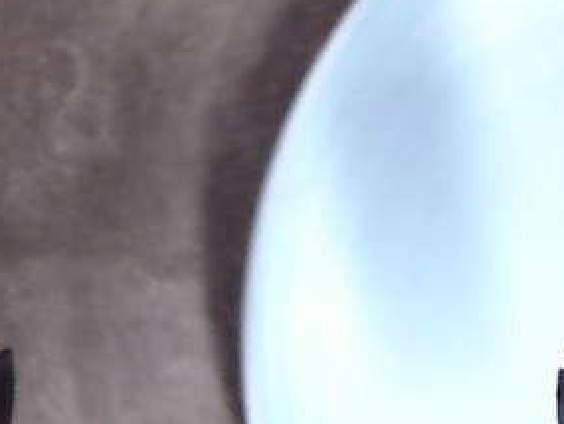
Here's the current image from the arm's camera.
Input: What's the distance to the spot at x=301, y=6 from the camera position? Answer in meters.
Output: Depth: 0.191 meters.
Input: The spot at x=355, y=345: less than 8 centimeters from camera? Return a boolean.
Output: false
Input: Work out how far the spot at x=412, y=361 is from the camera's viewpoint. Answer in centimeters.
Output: Roughly 19.1 centimeters from the viewpoint.
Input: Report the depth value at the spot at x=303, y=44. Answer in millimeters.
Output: Roughly 190 millimeters from the viewpoint.
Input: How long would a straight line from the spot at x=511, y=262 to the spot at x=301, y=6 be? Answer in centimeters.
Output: The distance is about 7.2 centimeters.
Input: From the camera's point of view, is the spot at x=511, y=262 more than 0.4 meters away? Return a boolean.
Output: false
